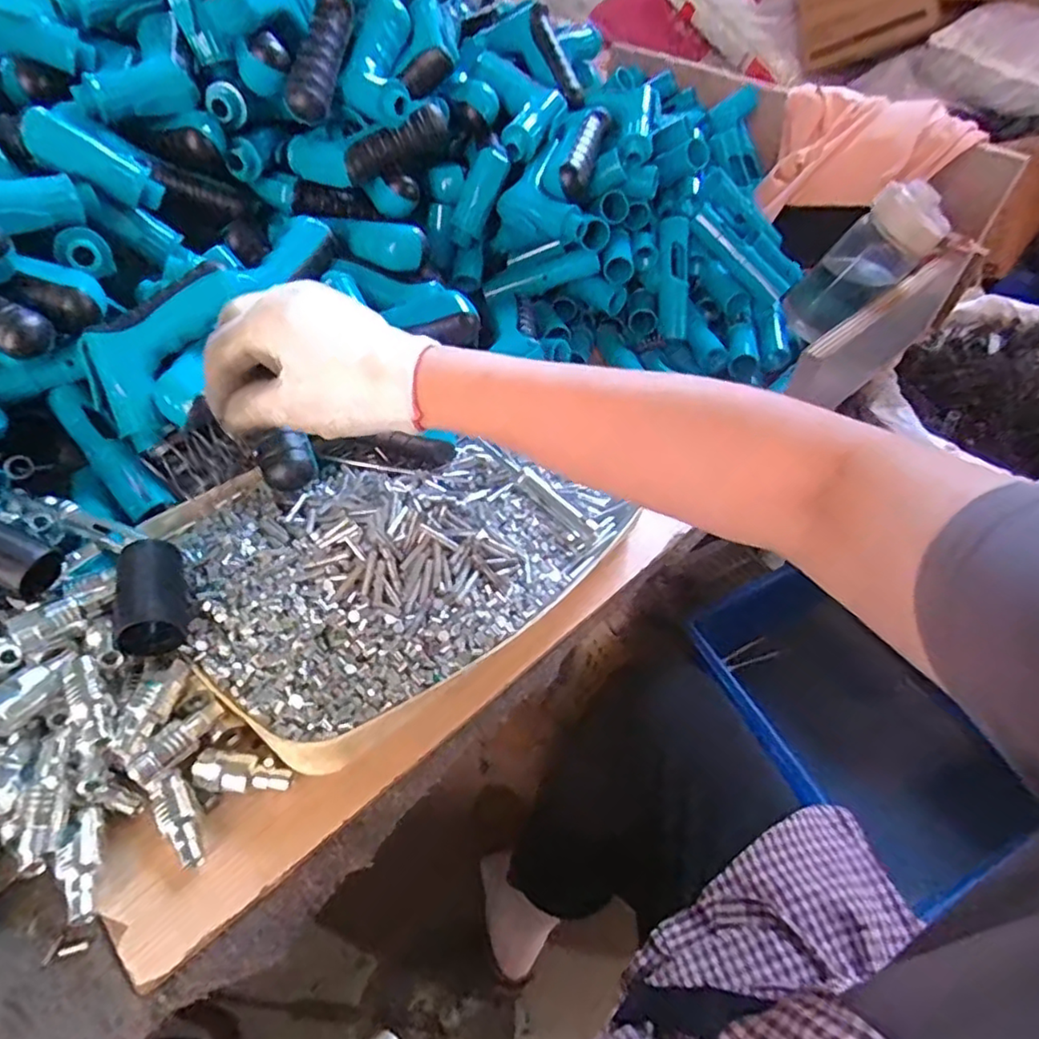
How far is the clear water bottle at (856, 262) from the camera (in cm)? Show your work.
Endpoints: (936, 191), (798, 339)
Actual span: about 20.6 cm
Span in the image = sqrt((936 - 798)^2 + (339 - 191)^2) = 202 px
Focal length: about 630 px
Distance from the camera = focal length * actual span / span in the image = 630 * 20.6 / 202 = 64.2 cm
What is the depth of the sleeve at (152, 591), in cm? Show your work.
Endpoints: (151, 538), (151, 657)
Actual span: about 6.7 cm
Span in the image = 657 - 538 = 119 px
Distance from the camera = focal length * actual span / span in the image = 630 * 6.7 / 119 = 35.5 cm
